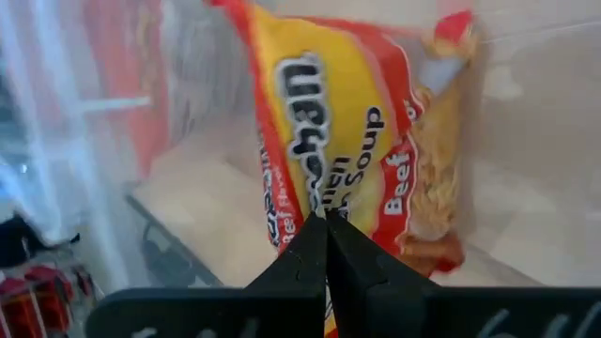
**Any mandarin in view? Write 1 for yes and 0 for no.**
0

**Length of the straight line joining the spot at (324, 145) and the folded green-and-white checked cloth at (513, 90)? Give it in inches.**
Can't see any folded green-and-white checked cloth.

**Is the separation between the spot at (481, 159) and the camera under 2.5 inches? Write 1 for yes and 0 for no.**
0

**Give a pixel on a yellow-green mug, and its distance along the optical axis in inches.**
Yellow-green mug not visible.

**Does the beef packet at (362, 141) fall at a range of less than 7.1 inches from the camera? Write 1 for yes and 0 for no.**
1

